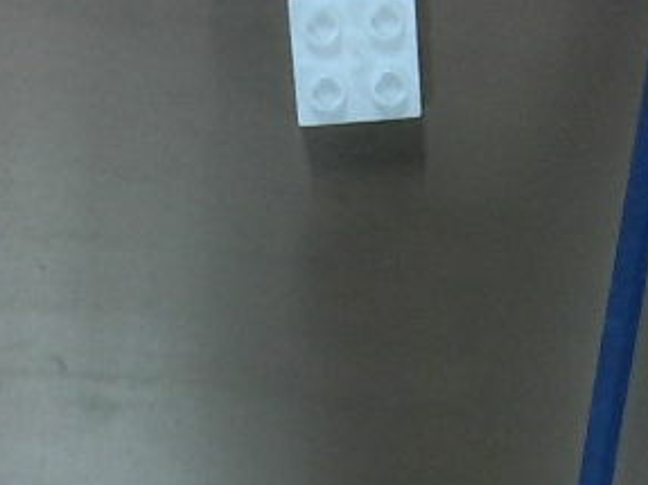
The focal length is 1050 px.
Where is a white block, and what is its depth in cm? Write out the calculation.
Location: (351, 37)
Endpoints: (294, 60), (416, 51)
Span in pixels = √((416 − 294)² + (60 − 51)²) = 122 px
True span ≈ 3.3 cm
Distance = focal length × true span ÷ span in pixels = 1050 × 3.3 ÷ 122 = 28.4 cm
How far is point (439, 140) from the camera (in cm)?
29.2
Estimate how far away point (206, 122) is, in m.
0.291
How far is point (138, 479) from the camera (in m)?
0.315
